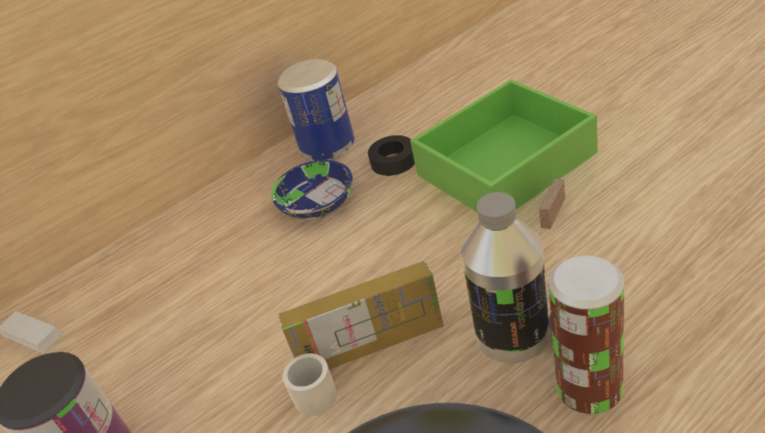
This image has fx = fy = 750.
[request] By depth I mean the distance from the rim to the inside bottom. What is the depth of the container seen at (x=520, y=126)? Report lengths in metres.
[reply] 0.046
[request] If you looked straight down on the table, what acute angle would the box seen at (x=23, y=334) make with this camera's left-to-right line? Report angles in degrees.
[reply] 29
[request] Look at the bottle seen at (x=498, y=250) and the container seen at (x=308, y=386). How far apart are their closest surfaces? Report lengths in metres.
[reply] 0.134
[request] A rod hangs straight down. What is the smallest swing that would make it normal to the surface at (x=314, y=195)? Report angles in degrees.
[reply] 0
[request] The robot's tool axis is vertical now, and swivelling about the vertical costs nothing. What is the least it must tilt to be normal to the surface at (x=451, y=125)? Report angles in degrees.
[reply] 89
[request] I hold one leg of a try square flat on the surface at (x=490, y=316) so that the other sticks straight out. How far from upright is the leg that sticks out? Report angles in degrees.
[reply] 90
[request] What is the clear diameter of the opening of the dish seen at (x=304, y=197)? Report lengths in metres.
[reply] 0.091
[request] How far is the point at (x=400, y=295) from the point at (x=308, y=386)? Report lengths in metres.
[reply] 0.112
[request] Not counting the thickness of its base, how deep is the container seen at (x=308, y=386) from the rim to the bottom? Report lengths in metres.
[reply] 0.035
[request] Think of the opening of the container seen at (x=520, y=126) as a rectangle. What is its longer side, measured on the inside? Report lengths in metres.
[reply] 0.150
